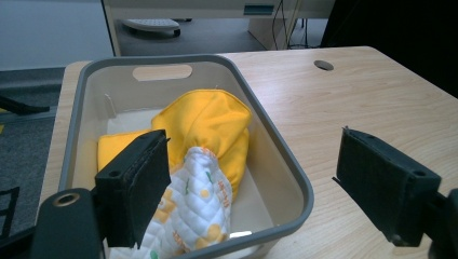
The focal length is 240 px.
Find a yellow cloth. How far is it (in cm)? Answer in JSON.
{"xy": [204, 121], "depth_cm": 22.6}
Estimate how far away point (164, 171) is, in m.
0.09
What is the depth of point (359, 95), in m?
0.49
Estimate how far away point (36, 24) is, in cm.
113.0
